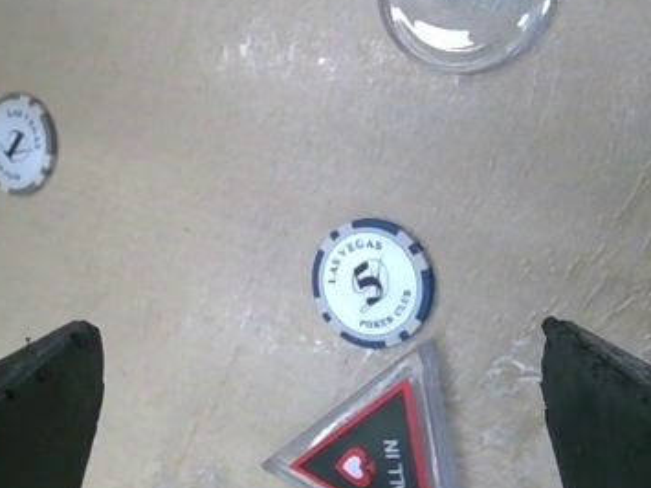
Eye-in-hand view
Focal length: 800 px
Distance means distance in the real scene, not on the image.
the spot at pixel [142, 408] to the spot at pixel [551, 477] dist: 14.9 centimetres
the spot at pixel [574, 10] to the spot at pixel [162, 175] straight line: 14.9 centimetres
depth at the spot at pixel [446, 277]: 23.7 centimetres
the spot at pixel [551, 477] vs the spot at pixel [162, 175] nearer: the spot at pixel [551, 477]
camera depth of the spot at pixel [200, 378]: 28.4 centimetres
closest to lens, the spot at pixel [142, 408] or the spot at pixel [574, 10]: the spot at pixel [574, 10]
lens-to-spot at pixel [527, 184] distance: 22.3 centimetres
